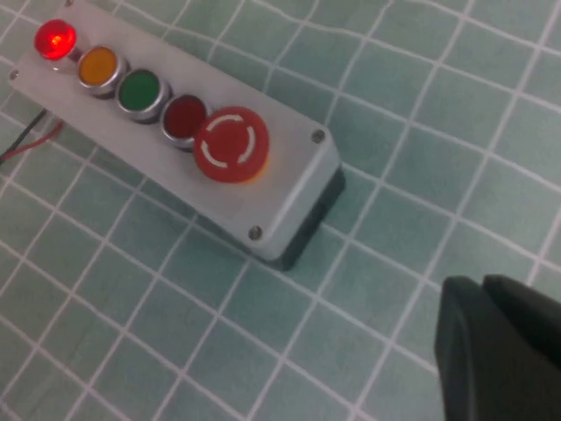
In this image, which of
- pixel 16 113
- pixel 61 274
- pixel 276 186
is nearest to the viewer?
pixel 276 186

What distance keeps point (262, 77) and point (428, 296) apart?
187 mm

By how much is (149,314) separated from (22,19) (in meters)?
0.287

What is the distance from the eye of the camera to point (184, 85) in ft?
0.993

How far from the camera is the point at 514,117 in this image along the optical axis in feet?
1.064

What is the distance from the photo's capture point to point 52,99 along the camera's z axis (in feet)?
1.046

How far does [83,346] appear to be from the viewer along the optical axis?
0.349 metres

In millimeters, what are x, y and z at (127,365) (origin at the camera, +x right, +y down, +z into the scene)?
(-92, 94, 337)

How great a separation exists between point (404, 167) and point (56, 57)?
217 mm

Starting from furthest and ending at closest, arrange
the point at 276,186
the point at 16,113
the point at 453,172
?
the point at 16,113 → the point at 453,172 → the point at 276,186

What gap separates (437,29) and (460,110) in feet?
0.206

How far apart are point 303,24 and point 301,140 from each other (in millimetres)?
141

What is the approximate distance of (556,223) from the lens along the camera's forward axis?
301 mm

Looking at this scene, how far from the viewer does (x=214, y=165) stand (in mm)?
267

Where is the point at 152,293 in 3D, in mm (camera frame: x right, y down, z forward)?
(-79, 51, 349)

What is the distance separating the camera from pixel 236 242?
344 mm

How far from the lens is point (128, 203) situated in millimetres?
375

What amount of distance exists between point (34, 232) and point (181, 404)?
6.66 inches

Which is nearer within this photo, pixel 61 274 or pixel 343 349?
pixel 343 349

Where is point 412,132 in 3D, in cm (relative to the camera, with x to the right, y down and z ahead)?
(8.8, -5.3, 33.8)

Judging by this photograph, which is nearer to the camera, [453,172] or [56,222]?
[453,172]

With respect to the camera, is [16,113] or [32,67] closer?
[32,67]

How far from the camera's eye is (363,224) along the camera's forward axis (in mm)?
328
